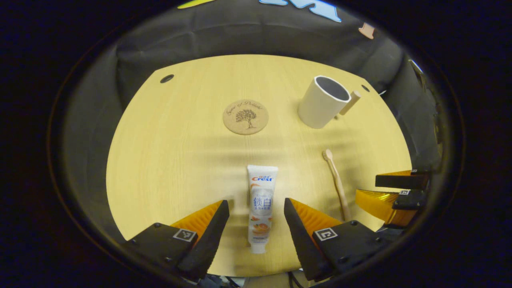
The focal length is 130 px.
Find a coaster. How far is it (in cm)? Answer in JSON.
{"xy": [246, 114], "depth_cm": 28.3}
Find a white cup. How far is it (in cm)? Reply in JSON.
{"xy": [326, 99], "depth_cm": 20.1}
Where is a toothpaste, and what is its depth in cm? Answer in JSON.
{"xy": [262, 173], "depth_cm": 21.1}
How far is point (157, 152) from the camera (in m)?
0.210
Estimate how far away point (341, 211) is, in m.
0.192
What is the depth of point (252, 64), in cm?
42.8
